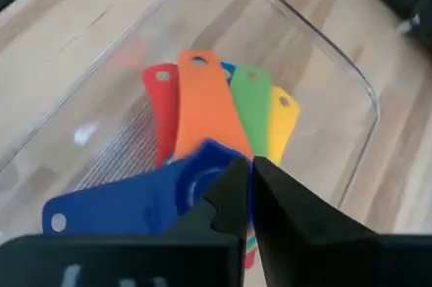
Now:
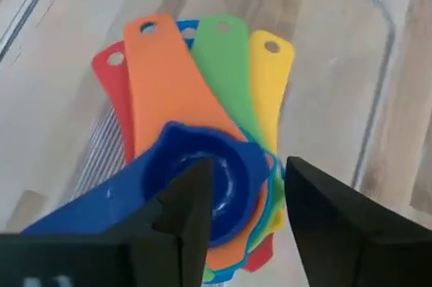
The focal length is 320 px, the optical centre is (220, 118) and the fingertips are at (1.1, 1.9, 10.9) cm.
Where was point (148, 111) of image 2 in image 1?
[190, 126]
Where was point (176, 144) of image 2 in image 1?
[208, 158]
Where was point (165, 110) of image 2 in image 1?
[204, 129]
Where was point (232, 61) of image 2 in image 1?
[257, 105]
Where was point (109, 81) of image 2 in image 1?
[155, 93]
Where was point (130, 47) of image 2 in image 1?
[183, 72]
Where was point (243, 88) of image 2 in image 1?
[262, 128]
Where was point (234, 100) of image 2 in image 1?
[255, 135]
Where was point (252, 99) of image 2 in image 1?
[267, 138]
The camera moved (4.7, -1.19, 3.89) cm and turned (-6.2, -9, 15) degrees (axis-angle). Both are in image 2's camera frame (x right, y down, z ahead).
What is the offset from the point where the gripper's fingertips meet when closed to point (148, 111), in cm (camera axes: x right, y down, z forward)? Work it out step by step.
In image 1: (190, 126)
Lens distortion: small
With the camera's turn undone = (190, 126) rotated by (6.2, 9, -15) degrees = (238, 93)
Shift in x = 238 - 148 = 90 px
Pixels from centre = 238 - 220 = 18 px
Depth = (focal length * move right - pixels from centre * move ahead) / shift = (320 * 4.7 - 18 * 3.89) / 90 = (1504 - 70.02) / 90 = 1433.98 / 90 = 15.9 cm
Right of the camera = (x - centre x) * depth / focal length = (148 - 220) * 15.9 / 320 = -3.6 cm
Down from the camera = (y - centre y) * depth / focal length = (111 - 118) * 15.9 / 320 = -0.3 cm
Offset = (right, down, depth) - fingertips = (-3.6, -0.3, 15.9) - (1.1, 1.9, 10.9) = (-4.7, -2.2, 5.0) cm
Is that point where the fingertips would close? no
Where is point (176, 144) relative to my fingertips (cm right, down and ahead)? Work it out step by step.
In image 1: (208, 158)
Lens distortion: small
With the camera's turn undone = (208, 158) rotated by (6.2, 9, -15) degrees = (264, 119)
Shift in x = 264 - 176 = 88 px
Pixels from centre = 264 - 220 = 44 px
Depth = (focal length * move right - pixels from centre * move ahead) / shift = (320 * 4.7 - 44 * 3.89) / 88 = (1504 - 171.16) / 88 = 1332.84 / 88 = 15.1 cm
Right of the camera = (x - centre x) * depth / focal length = (176 - 220) * 15.1 / 320 = -2.1 cm
Down from the camera = (y - centre y) * depth / focal length = (144 - 118) * 15.1 / 320 = 1.2 cm
Offset = (right, down, depth) - fingertips = (-2.1, 1.2, 15.1) - (1.1, 1.9, 10.9) = (-3.2, -0.7, 4.2) cm
Is that point where the fingertips would close? no
